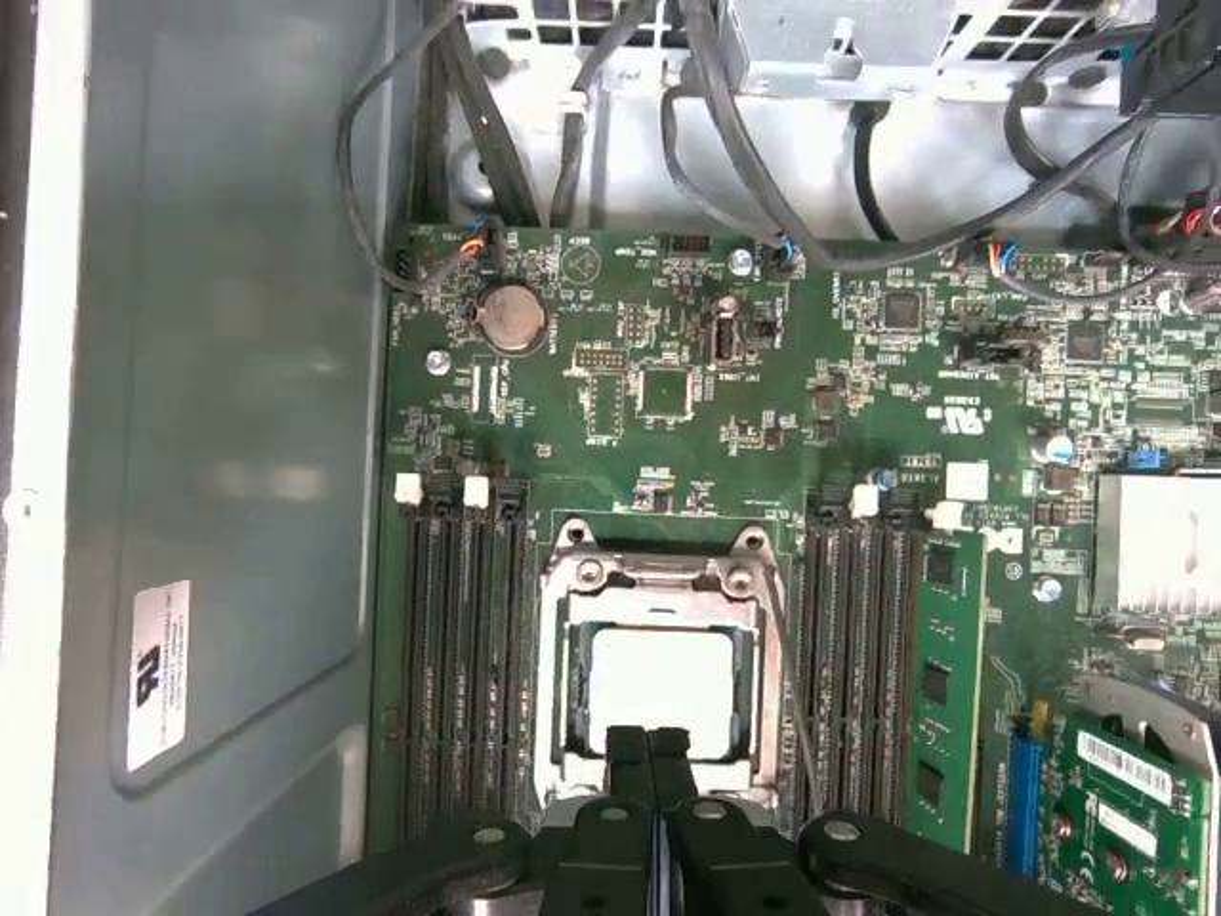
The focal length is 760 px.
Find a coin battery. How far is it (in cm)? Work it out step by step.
Pixel: (510, 313)
Edges: (486, 293), (539, 346)
Span in the image = sqrt((539 - 486)^2 + (346 - 293)^2) = 75 px
Actual span: about 2.3 cm
Distance = focal length * actual span / span in the image = 760 * 2.3 / 75 = 23.3 cm
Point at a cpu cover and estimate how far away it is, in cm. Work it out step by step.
Pixel: (659, 582)
Edges: (537, 658), (785, 664)
Span in the image = sqrt((785 - 537)^2 + (664 - 658)^2) = 248 px
Actual span: about 7.7 cm
Distance = focal length * actual span / span in the image = 760 * 7.7 / 248 = 23.6 cm
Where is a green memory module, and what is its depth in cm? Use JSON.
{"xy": [949, 666], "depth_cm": 21.4}
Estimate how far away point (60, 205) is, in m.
0.09
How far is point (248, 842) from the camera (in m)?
0.17
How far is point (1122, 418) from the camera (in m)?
0.24
